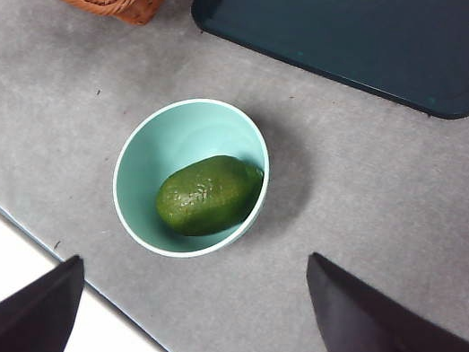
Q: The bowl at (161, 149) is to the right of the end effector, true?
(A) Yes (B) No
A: (B) No
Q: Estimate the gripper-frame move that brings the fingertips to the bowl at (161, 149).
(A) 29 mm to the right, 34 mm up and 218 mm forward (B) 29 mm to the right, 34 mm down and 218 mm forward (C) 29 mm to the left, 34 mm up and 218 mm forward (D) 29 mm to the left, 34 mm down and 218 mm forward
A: (D) 29 mm to the left, 34 mm down and 218 mm forward
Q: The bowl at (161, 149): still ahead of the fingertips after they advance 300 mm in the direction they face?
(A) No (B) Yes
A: (A) No
